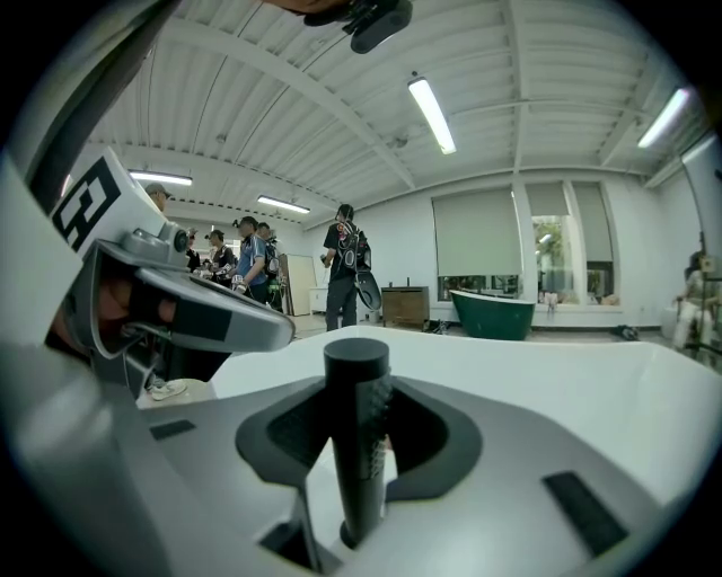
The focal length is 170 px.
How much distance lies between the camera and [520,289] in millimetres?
2312

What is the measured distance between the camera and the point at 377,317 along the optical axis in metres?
3.59

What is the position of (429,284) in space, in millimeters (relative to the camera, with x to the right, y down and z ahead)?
(1337, -104, 3246)

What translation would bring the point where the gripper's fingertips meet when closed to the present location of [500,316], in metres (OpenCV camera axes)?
(1.839, 0.295, 1.777)

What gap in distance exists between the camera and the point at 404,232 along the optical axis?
3.42m

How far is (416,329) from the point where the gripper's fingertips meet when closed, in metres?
2.89

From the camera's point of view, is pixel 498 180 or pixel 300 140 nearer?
pixel 300 140

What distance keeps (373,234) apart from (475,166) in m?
2.46

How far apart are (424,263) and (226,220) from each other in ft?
15.79

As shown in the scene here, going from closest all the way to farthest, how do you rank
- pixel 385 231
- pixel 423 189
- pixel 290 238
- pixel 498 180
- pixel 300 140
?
pixel 300 140
pixel 498 180
pixel 423 189
pixel 385 231
pixel 290 238

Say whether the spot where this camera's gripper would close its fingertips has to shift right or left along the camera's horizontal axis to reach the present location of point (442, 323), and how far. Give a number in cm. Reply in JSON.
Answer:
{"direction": "right", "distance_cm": 130.1}

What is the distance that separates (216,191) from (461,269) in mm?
5160

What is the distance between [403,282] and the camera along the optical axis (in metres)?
3.52

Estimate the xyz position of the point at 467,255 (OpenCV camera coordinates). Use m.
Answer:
(1.943, -0.636, 2.813)

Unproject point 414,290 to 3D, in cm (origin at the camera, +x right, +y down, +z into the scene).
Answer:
(88.0, 0.6, 277.1)

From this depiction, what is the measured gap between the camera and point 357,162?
8.069 ft

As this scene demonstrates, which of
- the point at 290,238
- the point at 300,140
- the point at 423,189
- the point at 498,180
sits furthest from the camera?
the point at 290,238

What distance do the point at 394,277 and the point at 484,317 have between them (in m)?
1.98

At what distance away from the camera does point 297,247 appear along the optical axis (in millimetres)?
4849

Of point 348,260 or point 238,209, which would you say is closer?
point 348,260

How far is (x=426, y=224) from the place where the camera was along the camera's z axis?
315.0 centimetres

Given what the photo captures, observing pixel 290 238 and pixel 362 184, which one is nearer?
pixel 362 184

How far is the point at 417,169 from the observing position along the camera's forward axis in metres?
2.62

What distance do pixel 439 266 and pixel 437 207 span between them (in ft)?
3.85

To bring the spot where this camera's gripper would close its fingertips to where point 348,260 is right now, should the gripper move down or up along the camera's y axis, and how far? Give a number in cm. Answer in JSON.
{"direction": "up", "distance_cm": 32.5}

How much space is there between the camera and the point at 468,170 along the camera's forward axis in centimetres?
233.1

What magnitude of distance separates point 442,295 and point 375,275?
1.53 metres
